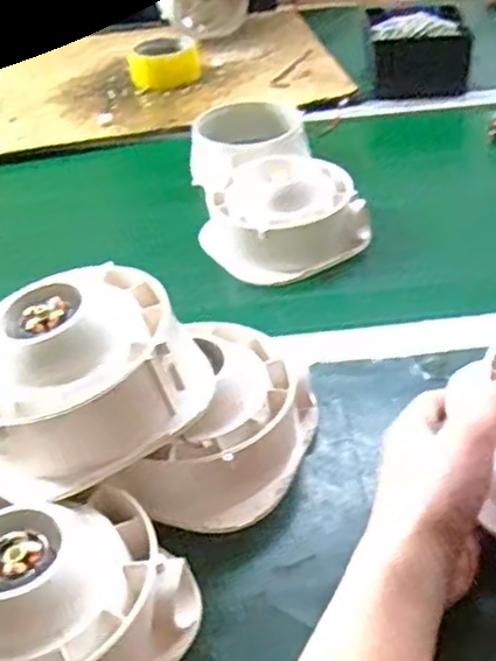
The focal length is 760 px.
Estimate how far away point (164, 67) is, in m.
0.98
